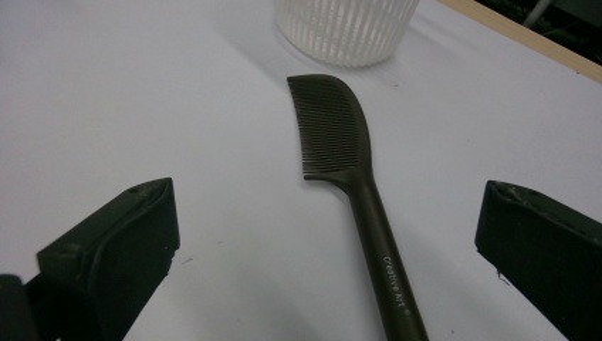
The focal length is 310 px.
[request] What's the camera's distance to the point at (550,105) in centimeters? Number only.
[reply] 27.1
[request] I want to know how far the point at (598,179) is from the camera. Measure in centimeters. Number only.
[reply] 23.0
[request] distance from camera to the point at (440,154) in centimeters? Number only.
[reply] 22.7
[request] Could you estimate how far the point at (558,23) is from the camera in centimeters? Number only.
[reply] 139.9
[request] Nearer to camera: the point at (139,41), or the point at (479,262)?
[reply] point at (479,262)
